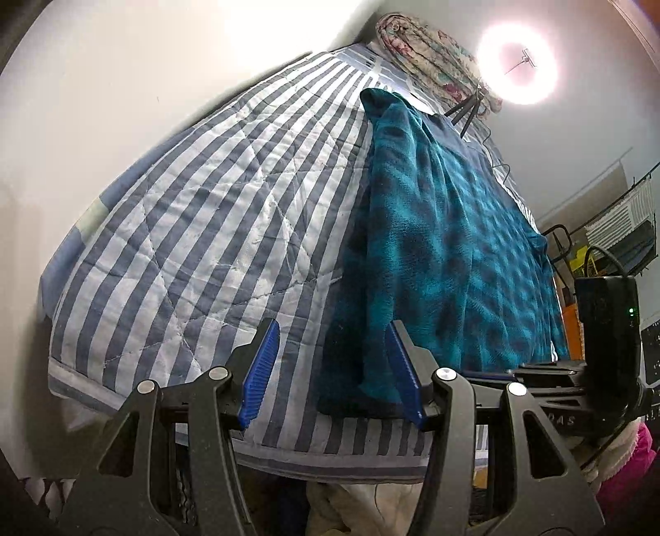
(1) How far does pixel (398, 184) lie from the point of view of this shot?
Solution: Close to 259 mm.
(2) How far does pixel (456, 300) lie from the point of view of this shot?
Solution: Close to 222 mm.
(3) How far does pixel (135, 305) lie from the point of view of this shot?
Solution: Close to 130 mm.
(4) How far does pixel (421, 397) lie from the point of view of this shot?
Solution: Close to 69 mm.
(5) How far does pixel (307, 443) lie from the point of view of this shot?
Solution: Close to 144 mm.
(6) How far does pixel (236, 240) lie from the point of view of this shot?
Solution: Close to 189 mm.
